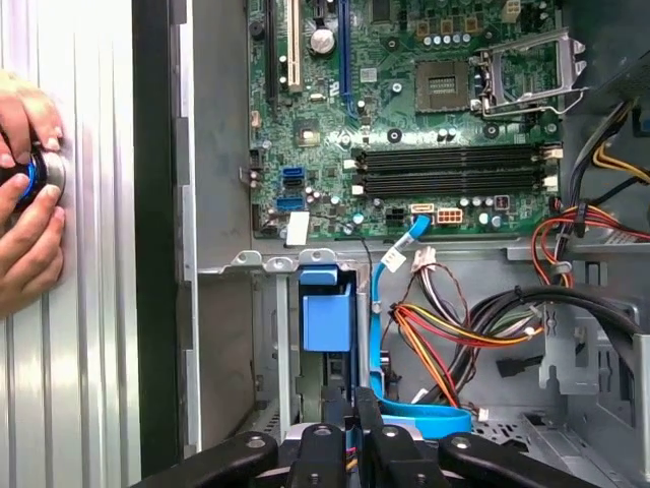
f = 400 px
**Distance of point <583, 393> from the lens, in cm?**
approximately 26.4 centimeters

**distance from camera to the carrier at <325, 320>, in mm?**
approximately 187 millimeters

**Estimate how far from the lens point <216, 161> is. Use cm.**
approximately 27.9 centimeters

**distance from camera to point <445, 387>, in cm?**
approximately 25.9 centimeters

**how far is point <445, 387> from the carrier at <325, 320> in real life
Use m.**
approximately 0.120 meters

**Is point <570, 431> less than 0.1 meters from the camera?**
no

